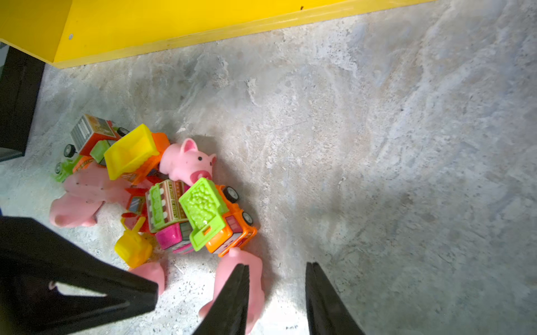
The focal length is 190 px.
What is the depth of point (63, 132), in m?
0.24
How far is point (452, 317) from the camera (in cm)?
9.7
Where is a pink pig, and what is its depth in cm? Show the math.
Location: (185, 163)
Edges: (163, 153), (212, 169)
Apparent size = √((212 − 163)² + (169 − 153)²) = 52 px
True size ≈ 3.9 cm
Distance = focal length × true size ÷ apparent size = 190 × 3.9 ÷ 52 = 14.2 cm
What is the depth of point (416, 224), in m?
0.11
